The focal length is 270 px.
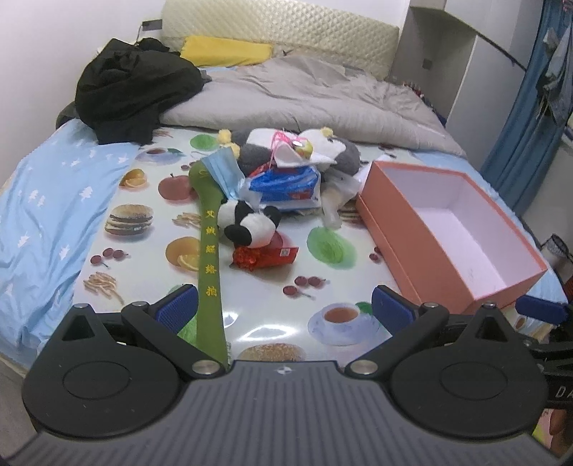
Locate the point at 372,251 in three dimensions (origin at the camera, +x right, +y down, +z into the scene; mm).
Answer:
(162, 50, 484)

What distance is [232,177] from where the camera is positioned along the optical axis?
485 mm

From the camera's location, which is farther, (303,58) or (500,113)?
(500,113)

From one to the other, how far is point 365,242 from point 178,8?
6.819ft

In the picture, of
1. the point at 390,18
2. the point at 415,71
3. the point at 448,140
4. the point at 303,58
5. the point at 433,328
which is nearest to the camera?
the point at 433,328

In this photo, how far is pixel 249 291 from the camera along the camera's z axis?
38.3cm

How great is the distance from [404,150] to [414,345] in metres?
0.944

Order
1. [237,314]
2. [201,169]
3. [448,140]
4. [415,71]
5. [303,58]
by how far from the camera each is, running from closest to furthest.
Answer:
[237,314]
[201,169]
[448,140]
[303,58]
[415,71]

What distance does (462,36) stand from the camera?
1.330 metres

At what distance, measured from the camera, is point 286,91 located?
0.927 metres

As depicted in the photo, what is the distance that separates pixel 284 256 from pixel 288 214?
0.131 meters

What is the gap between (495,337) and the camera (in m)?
0.067

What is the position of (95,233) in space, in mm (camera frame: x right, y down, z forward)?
(-347, 15, 400)

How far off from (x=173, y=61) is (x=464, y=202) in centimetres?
102.2

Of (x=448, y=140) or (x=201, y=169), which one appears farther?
(x=448, y=140)

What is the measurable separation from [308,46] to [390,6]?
2.680 feet

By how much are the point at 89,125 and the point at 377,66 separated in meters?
2.011

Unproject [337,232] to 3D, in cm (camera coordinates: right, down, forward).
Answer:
(9.9, 1.5, 51.1)

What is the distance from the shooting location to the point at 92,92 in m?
0.546

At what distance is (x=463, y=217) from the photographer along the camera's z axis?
589mm

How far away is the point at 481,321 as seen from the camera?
0.234ft

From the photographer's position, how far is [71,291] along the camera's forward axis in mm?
305

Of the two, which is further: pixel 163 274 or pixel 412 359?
pixel 163 274
